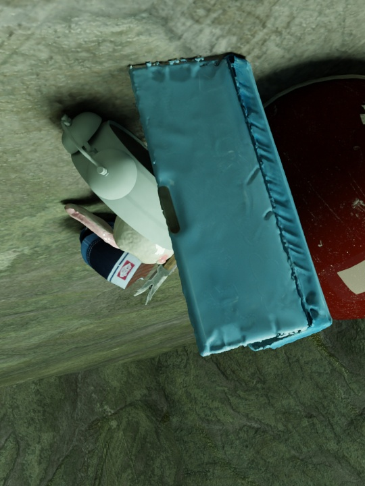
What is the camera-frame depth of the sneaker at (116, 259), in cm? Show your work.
Edges: (79, 238), (147, 275)
True size across the view: about 10.8 cm
Size in the image = sqrt((147 - 79)^2 + (275 - 238)^2) = 77 px
Focal length: about 620 px
Distance = focal length * true size / size in the image = 620 * 10.8 / 77 = 87.0 cm
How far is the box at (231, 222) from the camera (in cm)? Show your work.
Edges: (191, 57), (273, 348)
True size across the view: about 23.9 cm
Size in the image = sqrt((273 - 191)^2 + (348 - 57)^2) = 302 px
Distance = focal length * true size / size in the image = 620 * 23.9 / 302 = 49.1 cm
